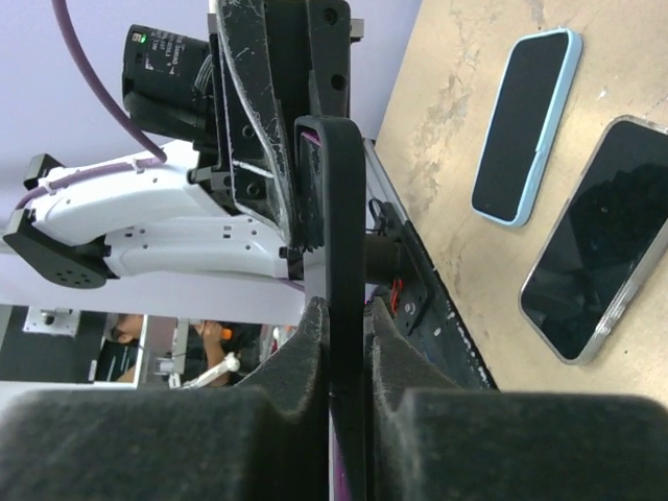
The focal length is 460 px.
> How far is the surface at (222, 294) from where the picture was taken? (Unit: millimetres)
approx. 1126 mm
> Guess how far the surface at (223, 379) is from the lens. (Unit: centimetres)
approx. 177.4 cm
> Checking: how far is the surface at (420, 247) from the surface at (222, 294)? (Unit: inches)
approx. 28.1 in
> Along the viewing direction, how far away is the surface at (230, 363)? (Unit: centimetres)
approx. 176.8 cm
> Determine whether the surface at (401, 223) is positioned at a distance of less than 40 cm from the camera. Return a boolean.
false
